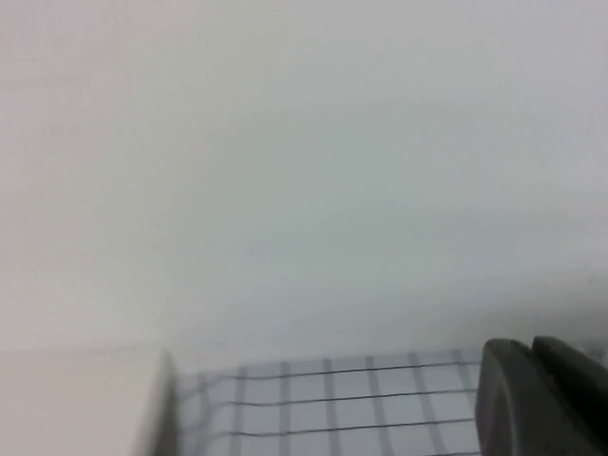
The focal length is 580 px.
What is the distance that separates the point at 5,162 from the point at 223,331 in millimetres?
307

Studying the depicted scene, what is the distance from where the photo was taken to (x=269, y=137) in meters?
0.589

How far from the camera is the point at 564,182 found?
24.39 inches

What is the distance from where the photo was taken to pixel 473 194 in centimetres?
62.6

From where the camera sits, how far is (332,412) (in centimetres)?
65.5

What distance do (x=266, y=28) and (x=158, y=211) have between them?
8.98 inches

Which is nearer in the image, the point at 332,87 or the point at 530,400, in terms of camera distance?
the point at 530,400

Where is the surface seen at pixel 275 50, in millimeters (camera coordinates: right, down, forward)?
(-30, -172, 547)

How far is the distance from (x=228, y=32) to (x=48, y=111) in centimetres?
19.6

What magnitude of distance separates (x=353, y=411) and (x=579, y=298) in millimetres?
301

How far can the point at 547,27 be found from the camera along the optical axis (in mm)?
538

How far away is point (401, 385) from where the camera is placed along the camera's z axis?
68.6 centimetres

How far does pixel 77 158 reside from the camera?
0.599m

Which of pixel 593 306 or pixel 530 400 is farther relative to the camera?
pixel 593 306

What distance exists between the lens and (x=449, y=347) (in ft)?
2.392

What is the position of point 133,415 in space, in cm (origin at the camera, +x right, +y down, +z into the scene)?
(-18.7, 19.7, 62.8)

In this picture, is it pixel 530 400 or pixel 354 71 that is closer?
pixel 530 400

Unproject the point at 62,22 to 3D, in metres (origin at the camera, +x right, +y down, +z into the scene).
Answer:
(-0.223, -0.193, 0.532)

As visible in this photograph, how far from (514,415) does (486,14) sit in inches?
20.44

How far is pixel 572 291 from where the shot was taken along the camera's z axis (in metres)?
0.690

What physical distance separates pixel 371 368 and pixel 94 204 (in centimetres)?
37.8
